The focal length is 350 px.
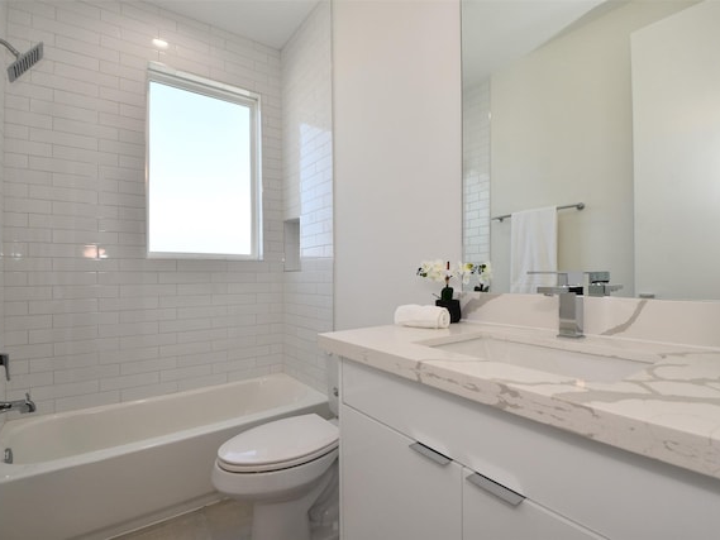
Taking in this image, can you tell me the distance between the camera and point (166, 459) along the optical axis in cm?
167

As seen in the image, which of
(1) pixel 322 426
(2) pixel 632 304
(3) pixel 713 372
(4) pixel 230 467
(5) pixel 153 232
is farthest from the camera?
(5) pixel 153 232

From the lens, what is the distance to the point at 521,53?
128 centimetres

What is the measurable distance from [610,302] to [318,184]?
1775 millimetres

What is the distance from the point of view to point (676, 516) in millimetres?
425

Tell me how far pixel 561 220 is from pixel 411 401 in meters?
0.80

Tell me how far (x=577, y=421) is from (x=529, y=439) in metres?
0.11

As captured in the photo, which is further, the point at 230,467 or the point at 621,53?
the point at 230,467

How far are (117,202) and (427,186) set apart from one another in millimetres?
1912

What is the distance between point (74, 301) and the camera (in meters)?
2.09

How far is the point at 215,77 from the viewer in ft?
8.31

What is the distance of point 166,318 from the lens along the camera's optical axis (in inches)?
92.4

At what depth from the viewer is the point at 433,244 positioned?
156 cm

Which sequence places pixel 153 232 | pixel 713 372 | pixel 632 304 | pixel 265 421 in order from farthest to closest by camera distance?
pixel 153 232, pixel 265 421, pixel 632 304, pixel 713 372

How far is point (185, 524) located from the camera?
1699 millimetres

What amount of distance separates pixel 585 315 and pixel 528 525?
70 cm

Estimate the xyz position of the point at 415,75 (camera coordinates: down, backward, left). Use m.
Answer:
(-0.91, -1.64, -0.26)

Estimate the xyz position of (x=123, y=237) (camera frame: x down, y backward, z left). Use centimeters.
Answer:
(-21, -224, 148)

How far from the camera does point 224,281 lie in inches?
101

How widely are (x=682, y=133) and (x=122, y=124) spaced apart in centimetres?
274

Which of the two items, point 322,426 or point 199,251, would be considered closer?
point 322,426

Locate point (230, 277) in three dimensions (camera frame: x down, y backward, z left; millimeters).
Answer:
(55, -2588, 935)

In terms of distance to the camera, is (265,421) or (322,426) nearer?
(322,426)
